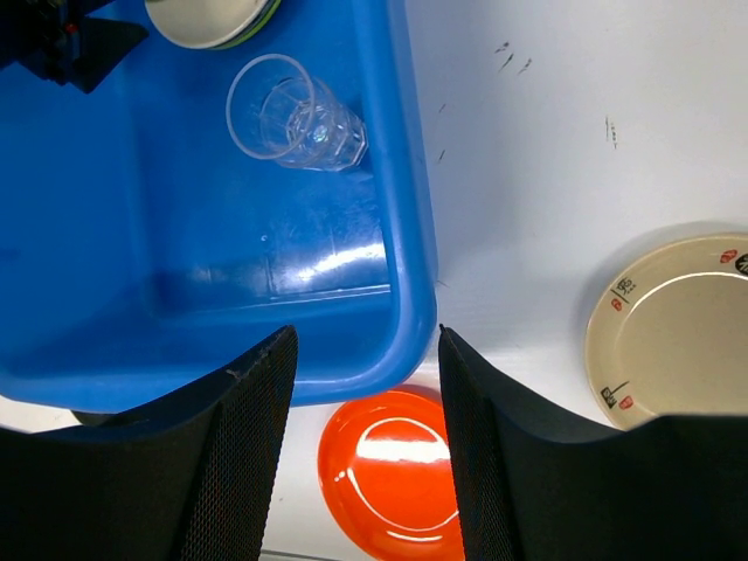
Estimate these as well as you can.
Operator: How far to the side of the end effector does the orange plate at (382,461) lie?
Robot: 0.4 cm to the right
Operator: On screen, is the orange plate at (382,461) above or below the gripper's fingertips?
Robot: Below
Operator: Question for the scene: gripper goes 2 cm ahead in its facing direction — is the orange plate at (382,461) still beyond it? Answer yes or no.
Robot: Yes
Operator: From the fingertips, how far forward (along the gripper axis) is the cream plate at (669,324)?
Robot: 8.9 cm
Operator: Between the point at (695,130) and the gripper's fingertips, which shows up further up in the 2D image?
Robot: The point at (695,130)
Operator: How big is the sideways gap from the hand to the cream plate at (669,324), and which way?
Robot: 19.3 cm to the right
